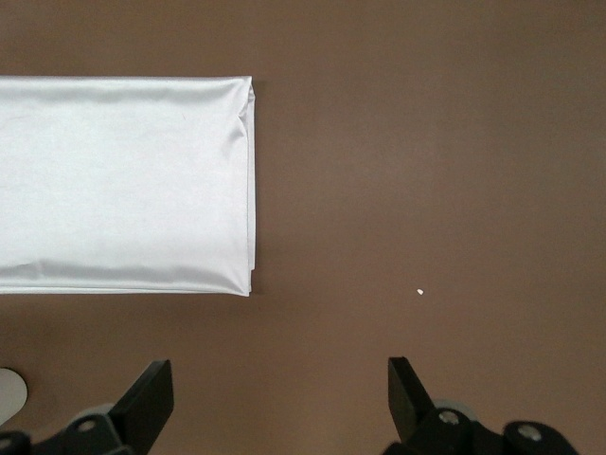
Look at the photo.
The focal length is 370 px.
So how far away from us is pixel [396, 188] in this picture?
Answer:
Approx. 0.604 metres
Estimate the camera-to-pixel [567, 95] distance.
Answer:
Approx. 0.592 metres
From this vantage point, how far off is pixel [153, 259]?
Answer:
Approx. 0.601 metres
